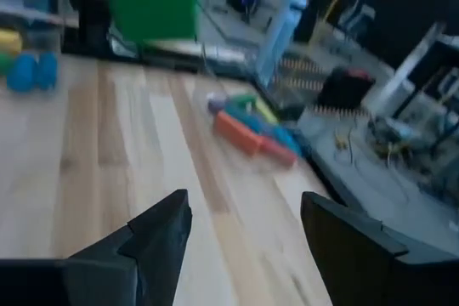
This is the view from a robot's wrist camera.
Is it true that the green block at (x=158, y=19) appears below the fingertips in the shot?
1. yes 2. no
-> 2
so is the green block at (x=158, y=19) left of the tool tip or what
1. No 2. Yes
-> 2
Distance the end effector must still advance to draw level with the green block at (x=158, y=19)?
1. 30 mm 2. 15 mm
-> 2
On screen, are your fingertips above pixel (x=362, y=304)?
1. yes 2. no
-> 1
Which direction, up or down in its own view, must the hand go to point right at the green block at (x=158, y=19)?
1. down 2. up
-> 2
